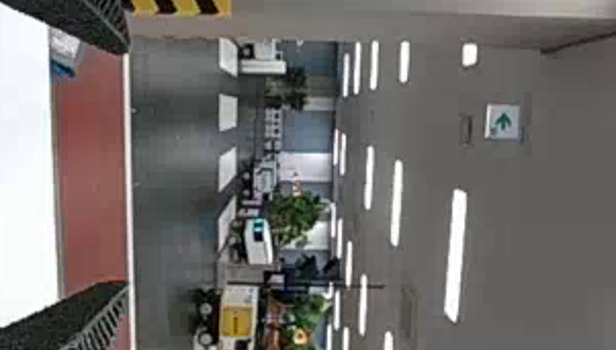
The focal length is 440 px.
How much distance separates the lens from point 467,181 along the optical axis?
4046 millimetres

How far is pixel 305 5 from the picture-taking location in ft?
6.50

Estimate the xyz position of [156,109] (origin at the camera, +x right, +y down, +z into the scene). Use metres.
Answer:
(-1.286, -0.557, 3.738)

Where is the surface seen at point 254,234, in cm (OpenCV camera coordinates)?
(-90.1, 100.1, 752.2)

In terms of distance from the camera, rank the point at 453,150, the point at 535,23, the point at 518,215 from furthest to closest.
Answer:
1. the point at 453,150
2. the point at 518,215
3. the point at 535,23

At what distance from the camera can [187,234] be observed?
16.047 feet

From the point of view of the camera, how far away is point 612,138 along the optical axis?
2215 millimetres

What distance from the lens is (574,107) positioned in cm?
252.2

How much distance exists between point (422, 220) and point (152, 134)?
10.837ft

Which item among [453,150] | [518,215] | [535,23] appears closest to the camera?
[535,23]

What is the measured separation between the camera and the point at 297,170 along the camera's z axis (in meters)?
12.33

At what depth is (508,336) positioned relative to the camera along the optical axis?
3.23 meters

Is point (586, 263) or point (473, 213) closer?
point (586, 263)

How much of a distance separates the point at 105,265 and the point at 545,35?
2961mm

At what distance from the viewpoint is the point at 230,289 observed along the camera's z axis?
5.52 m

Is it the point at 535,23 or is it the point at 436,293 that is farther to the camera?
the point at 436,293

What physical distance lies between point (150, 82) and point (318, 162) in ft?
29.29

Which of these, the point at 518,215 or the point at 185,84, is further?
the point at 185,84

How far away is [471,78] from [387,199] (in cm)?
347.1

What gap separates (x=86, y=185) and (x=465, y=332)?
11.011ft

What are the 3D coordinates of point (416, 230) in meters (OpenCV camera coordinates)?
(1.371, 0.698, 5.639)

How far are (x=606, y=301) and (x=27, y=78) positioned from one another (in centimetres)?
263.6

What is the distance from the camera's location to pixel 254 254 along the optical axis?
23.456 ft
